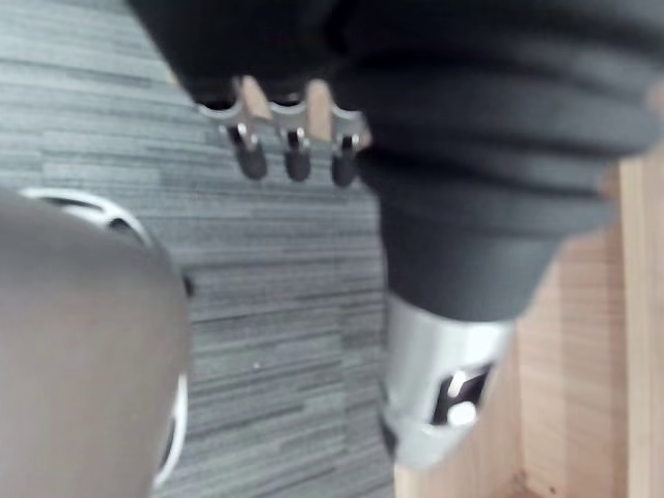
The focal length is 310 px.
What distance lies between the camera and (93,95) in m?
0.492

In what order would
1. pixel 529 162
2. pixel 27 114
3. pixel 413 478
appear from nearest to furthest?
pixel 529 162, pixel 27 114, pixel 413 478

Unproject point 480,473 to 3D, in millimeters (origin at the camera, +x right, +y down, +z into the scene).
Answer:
(313, 488, 697)

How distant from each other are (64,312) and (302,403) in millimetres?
576

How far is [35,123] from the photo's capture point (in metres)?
0.458

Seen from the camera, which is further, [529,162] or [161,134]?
[161,134]

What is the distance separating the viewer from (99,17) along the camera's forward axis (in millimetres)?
500

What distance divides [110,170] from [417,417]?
1.911 feet

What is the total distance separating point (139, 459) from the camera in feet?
0.412

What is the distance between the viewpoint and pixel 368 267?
69.1 centimetres

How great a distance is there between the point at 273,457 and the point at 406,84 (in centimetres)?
68.4

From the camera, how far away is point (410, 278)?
2.70 inches

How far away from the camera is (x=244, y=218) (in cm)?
57.8

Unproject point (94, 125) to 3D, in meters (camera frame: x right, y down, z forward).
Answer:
(-0.382, -0.202, 0.490)

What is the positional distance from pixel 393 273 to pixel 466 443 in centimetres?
78.2

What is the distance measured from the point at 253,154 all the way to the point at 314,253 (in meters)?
0.447

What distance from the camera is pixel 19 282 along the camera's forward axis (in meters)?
0.095

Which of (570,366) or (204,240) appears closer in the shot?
(204,240)

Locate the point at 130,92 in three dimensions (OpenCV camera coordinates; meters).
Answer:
(-0.342, -0.263, 0.514)

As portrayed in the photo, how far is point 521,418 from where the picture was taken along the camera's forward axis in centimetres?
75.3

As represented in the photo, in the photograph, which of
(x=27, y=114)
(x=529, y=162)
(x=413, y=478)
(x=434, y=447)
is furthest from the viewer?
(x=413, y=478)

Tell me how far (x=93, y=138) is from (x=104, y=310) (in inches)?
20.17

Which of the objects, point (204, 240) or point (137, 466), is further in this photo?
point (204, 240)
